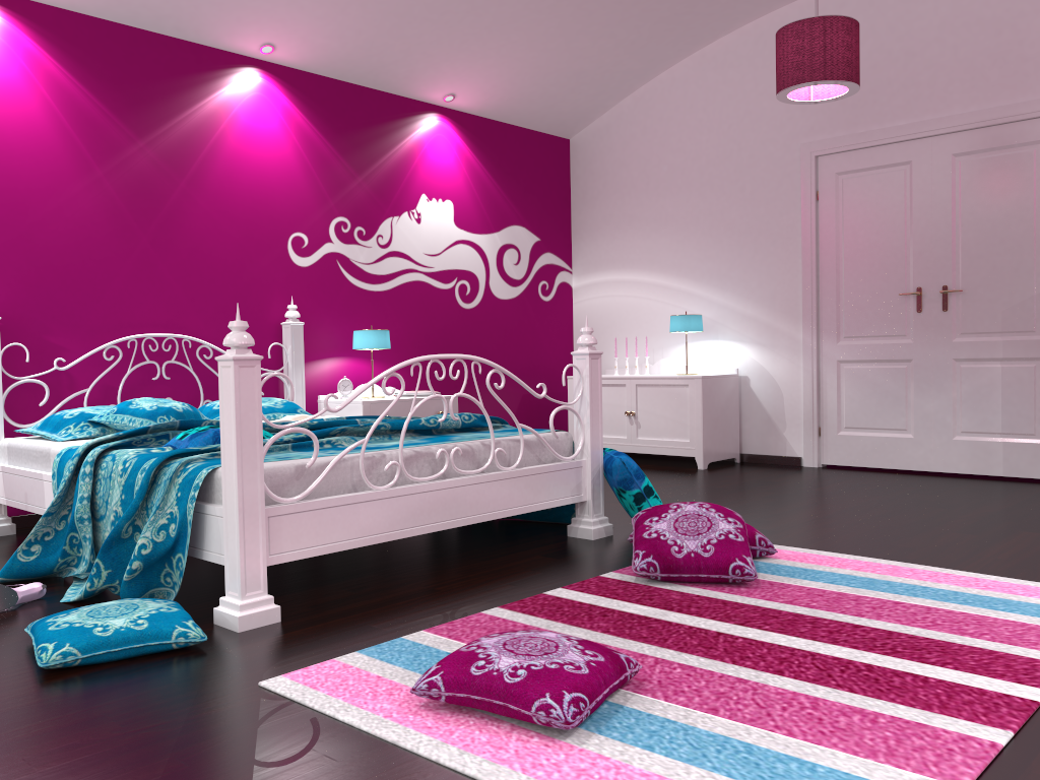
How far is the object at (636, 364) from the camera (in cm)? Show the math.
Opposite edges: (635, 336), (635, 375)
Physical size: about 28.3 cm
Size in pixels = 375 - 336 = 39 px
Focal length: about 900 px
Distance from the camera = focal length * physical size / size in pixels = 900 * 28.3 / 39 = 653.1 cm
